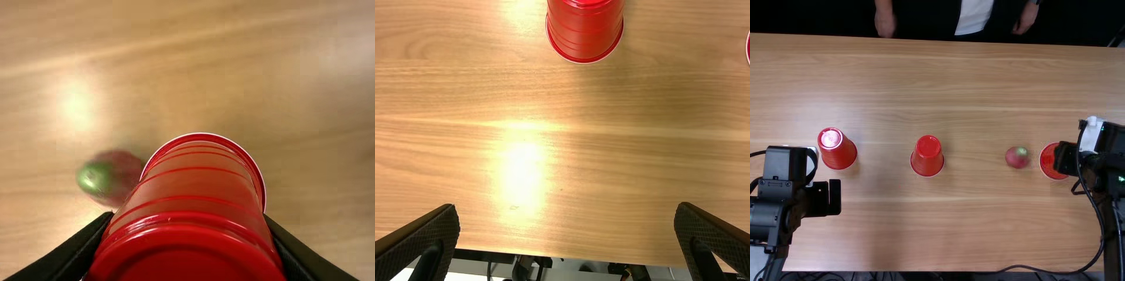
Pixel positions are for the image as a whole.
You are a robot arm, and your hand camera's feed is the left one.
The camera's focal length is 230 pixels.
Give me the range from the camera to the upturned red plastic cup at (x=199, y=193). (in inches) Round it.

3 in

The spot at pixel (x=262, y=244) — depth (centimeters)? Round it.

6 cm

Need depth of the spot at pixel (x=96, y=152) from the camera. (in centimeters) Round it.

28 cm

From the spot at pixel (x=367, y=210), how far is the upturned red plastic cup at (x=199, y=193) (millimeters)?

267 mm

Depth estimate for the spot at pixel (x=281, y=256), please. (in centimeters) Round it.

7 cm

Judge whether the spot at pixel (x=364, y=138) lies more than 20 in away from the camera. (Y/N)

N

